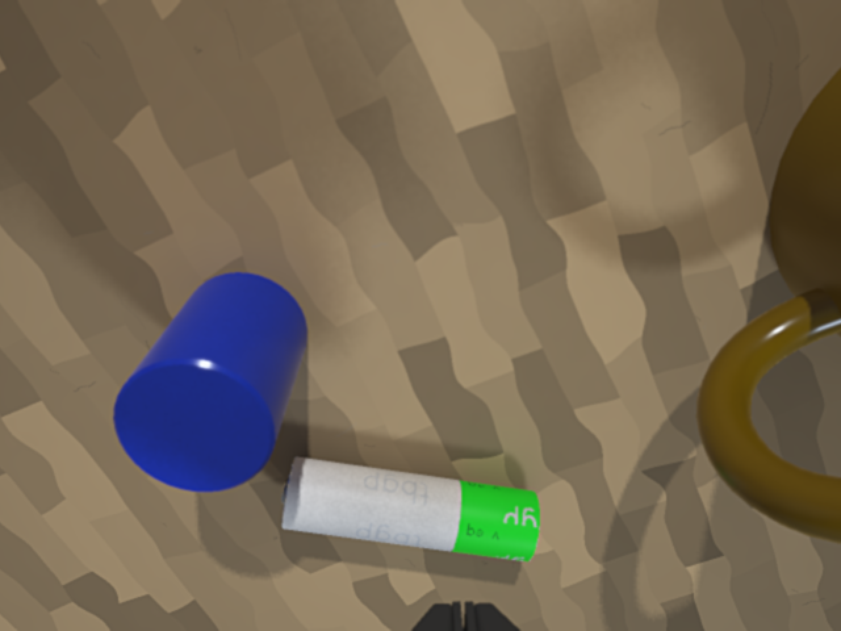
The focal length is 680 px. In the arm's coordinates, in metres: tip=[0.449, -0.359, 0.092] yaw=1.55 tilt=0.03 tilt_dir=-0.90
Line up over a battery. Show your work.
Battery: pixel (410, 509)
Going straight down, the gripper lands at: (449, 451)
Offset right in the image ≈ -0.010 m
Offset up in the image ≈ -0.005 m
Image right, in the arm's axes = (cos(yaw), sin(yaw)) = (cos(1.55), sin(1.55)) = (0.021, 1.000)
Image up, in the arm's axes = (-sin(yaw), cos(yaw)) = (-1.000, 0.021)
Move = offset right × image right + offset up × image up = -0.010 × (0.021, 1.000) + (-0.005) × (-1.000, 0.021) = (0.005, -0.010) m
Goal = tip + move = (0.449, -0.359) + (0.005, -0.010) = (0.454, -0.369) m
Distance to move = √(0.005² + (-0.010)²) = 0.011 m
Lined up before moving (within 0.02 m)? 0.011 < 0.02, so yes
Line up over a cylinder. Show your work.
Cylinder: pixel (214, 385)
Going straight down, the gripper lands at: (449, 451)
Offset right in the image ≈ -0.045 m
Offset up in the image ≈ 0.047 m
Image right, in the arm's axes = (cos(yaw), sin(yaw)) = (cos(1.55), sin(1.55)) = (0.021, 1.000)
Image up, in the arm's axes = (-sin(yaw), cos(yaw)) = (-1.000, 0.021)
Move = offset right × image right + offset up × image up = -0.045 × (0.021, 1.000) + 0.047 × (-1.000, 0.021) = (-0.048, -0.044) m
Goal = tip + move = (0.449, -0.359) + (-0.048, -0.044) = (0.401, -0.403) m
Distance to move = √((-0.048)² + (-0.044)²) = 0.065 m
Lined up before moving (within 0.02 m)? 0.065 ≥ 0.02, so no
